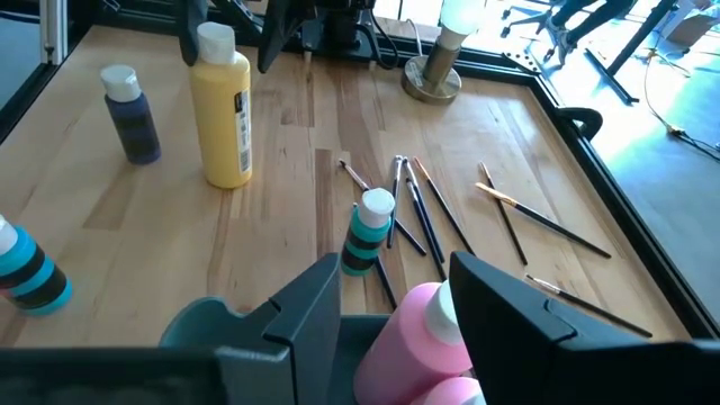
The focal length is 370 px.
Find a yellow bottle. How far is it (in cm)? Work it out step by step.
Location: (221, 69)
Edges: (194, 106), (249, 105)
Apparent size = √((249 − 194)² + (106 − 105)²) = 55 px
Physical size ≈ 4.6 cm
Depth = focal length × physical size ÷ apparent size = 370 × 4.6 ÷ 55 = 30.9 cm
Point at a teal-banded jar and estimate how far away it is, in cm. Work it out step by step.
Location: (368, 226)
Edges: (349, 227), (385, 237)
Apparent size = √((385 − 349)² + (237 − 227)²) = 37 px
Physical size ≈ 3.1 cm
Depth = focal length × physical size ÷ apparent size = 370 × 3.1 ÷ 37 = 31.0 cm
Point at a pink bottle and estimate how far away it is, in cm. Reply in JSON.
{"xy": [416, 356], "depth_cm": 18.0}
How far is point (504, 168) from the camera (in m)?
0.513
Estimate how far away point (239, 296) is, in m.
0.320
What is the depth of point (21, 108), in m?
0.398
